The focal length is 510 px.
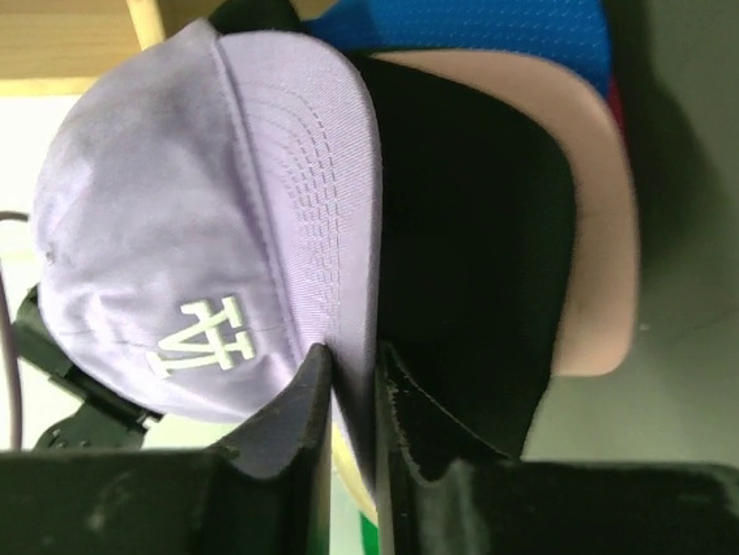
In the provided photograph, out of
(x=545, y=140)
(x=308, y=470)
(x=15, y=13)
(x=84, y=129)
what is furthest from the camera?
(x=15, y=13)

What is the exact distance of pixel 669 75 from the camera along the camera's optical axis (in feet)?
0.598

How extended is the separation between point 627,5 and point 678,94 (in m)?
0.047

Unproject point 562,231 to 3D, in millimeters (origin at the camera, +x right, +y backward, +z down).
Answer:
(57, -150, -13)

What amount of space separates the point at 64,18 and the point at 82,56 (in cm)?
3.9

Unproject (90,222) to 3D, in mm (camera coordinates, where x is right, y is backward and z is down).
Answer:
(-97, -177, -19)

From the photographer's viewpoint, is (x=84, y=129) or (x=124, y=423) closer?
(x=84, y=129)

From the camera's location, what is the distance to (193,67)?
16.8 cm

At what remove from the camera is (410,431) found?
8.3 cm

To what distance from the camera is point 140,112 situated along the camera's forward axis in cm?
16.8

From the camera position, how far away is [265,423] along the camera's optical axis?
0.086 metres

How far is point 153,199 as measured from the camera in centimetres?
17.1

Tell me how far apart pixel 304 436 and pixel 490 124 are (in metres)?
0.108

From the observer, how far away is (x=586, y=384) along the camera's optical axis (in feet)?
0.830

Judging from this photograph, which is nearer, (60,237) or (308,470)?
(308,470)

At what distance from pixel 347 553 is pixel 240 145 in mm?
757

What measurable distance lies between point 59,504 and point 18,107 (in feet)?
2.641

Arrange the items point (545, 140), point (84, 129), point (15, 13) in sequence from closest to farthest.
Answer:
point (545, 140), point (84, 129), point (15, 13)

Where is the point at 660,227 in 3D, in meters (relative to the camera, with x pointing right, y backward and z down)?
(0.112, -0.195, -0.019)

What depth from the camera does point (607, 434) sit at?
0.788ft

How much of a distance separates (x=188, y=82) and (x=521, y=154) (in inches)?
4.27

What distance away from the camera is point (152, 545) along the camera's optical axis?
31 mm

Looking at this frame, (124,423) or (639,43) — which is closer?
(639,43)
